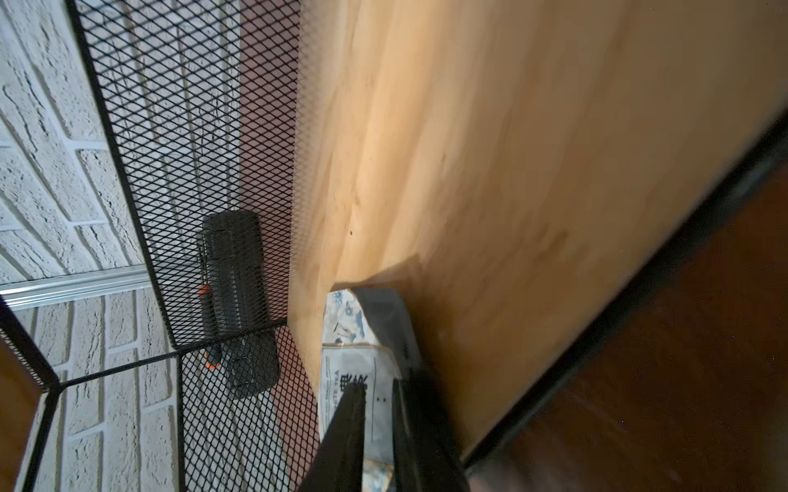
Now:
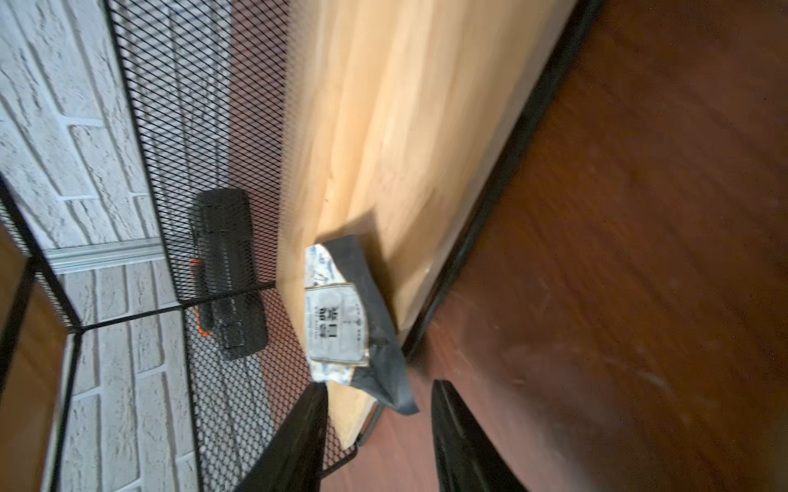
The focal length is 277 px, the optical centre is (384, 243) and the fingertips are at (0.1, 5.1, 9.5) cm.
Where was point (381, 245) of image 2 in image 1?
[440, 308]
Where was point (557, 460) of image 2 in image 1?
out of view
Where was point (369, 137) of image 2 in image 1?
[420, 149]
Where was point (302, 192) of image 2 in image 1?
[318, 219]
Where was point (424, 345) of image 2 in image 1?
[514, 458]
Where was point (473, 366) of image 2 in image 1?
out of view
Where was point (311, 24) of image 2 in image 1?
[328, 12]
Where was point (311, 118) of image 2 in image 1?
[330, 125]
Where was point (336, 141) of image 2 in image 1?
[363, 156]
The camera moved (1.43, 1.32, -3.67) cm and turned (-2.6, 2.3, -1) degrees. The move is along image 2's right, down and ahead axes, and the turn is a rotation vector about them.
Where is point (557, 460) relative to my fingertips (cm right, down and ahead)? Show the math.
Same point in image 1: out of view, so can't triangulate
Depth ≈ 8.0 cm
Right of the camera ≈ 5.0 cm
Down from the camera ≈ 5.9 cm
Offset = (right, down, depth) - fingertips = (5.0, 5.9, 8.0) - (0.1, 5.1, 9.5) = (4.9, 0.8, -1.5) cm
Between the fingers? maybe
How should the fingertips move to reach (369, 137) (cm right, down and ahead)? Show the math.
Same point in image 1: (420, 149)
Lens distortion: small
Without the rotation = (420, 149) rotated by (2.6, -2.3, 1) degrees = (411, 136)
Shift in x = 411 - 369 = 42 px
Pixels from centre = 411 - 384 = 27 px
Depth = (focal length * move right - pixels from centre * move ahead) / shift = (277 * 1.43 - 27 * (-3.67)) / 42 = (396.11 - (-99.09)) / 42 = 495.2 / 42 = 11.8 cm
Right of the camera ≈ -0.6 cm
Down from the camera ≈ -4.2 cm
Offset = (right, down, depth) - fingertips = (-0.6, -4.2, 11.8) - (0.1, 5.1, 9.5) = (-0.7, -9.3, 2.3) cm
Between the fingers? no
